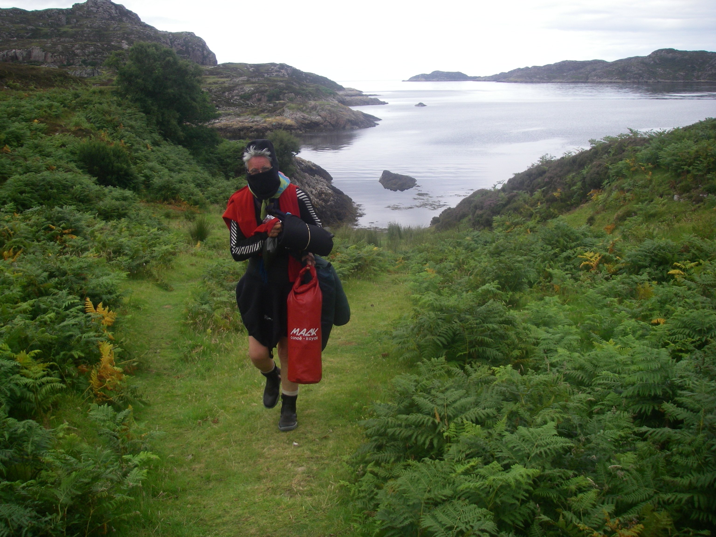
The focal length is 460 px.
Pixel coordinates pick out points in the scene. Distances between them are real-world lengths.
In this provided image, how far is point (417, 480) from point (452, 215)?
22.5 metres

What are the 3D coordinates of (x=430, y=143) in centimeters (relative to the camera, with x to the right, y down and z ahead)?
(1157, -1996, 7331)

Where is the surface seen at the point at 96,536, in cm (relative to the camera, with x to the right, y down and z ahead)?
(-165, 169, 289)

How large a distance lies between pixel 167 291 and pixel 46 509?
6.16 m

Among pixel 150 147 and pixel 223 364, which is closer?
pixel 223 364

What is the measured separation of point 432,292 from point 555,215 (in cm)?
1113

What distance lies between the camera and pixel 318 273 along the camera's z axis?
159 inches

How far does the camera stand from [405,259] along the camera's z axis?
13.1m

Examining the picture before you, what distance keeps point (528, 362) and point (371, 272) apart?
6384mm

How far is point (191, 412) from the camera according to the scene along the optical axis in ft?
15.6

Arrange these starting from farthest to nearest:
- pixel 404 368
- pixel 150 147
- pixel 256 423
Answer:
1. pixel 150 147
2. pixel 404 368
3. pixel 256 423

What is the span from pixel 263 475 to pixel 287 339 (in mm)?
1126

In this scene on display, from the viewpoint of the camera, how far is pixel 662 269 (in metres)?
7.21

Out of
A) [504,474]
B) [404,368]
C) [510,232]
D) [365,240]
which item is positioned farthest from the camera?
[365,240]

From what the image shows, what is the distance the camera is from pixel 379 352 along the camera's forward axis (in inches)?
249

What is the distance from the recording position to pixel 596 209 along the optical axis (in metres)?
13.7

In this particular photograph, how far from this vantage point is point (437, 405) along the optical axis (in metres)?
3.48

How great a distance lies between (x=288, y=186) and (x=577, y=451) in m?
2.98

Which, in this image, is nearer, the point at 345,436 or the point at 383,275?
the point at 345,436

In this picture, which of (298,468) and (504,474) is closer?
(504,474)

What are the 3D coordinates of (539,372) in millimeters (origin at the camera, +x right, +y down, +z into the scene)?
(1787, 1026, 4520)

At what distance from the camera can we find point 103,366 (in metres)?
4.64

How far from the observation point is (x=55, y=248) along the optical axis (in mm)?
7398
